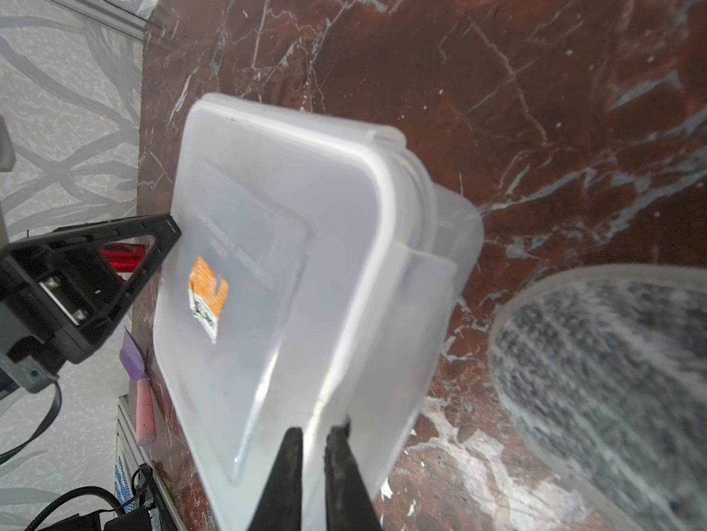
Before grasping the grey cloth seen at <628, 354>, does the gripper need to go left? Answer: Nope.
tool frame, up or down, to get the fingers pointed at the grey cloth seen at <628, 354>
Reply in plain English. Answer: In the tool frame, the vertical direction toward the grey cloth seen at <628, 354> is up.
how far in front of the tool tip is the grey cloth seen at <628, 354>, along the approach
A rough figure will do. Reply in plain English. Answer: In the gripper's forward direction, the gap from the tips to the grey cloth seen at <628, 354> measures 1 centimeter.
